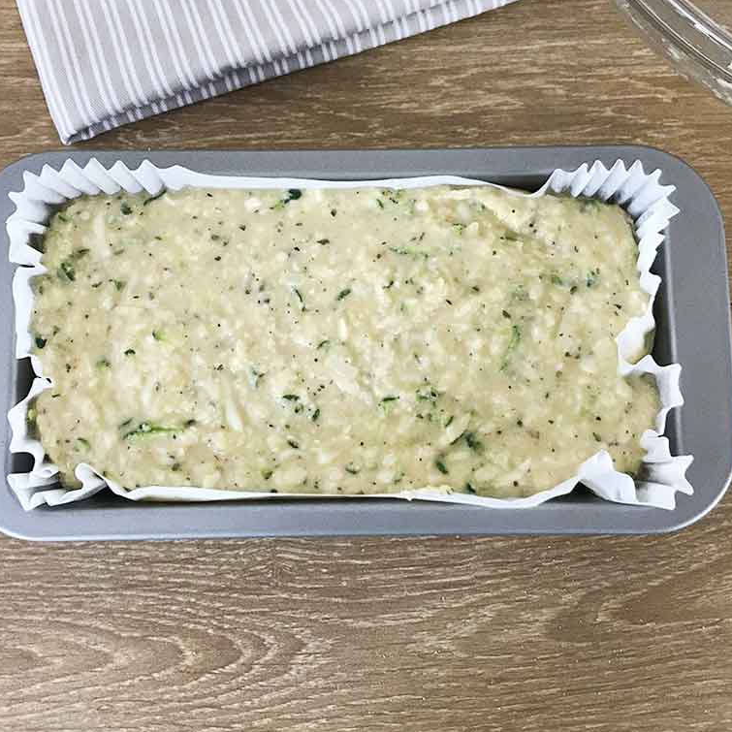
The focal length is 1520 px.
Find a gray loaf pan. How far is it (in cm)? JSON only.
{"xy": [522, 170], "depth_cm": 55.3}
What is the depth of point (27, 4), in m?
0.589
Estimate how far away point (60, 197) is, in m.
0.557
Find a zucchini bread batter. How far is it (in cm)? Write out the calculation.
Position in the image: (336, 339)
Edge pixels: (34, 339), (644, 312)
Apparent size = sqrt((644 - 34)**2 + (339 - 312)**2) = 611 px
Real size ~ 21.9 cm
Depth = focal length * real size / apparent size = 1520 * 21.9 / 611 = 54.5 cm
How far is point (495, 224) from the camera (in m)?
0.555
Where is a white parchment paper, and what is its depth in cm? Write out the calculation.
Position in the image: (173, 178)
Edge pixels: (15, 303), (675, 368)
Apparent size = sqrt((675 - 15)**2 + (368 - 303)**2) = 663 px
Real size ~ 23.7 cm
Depth = focal length * real size / apparent size = 1520 * 23.7 / 663 = 54.3 cm
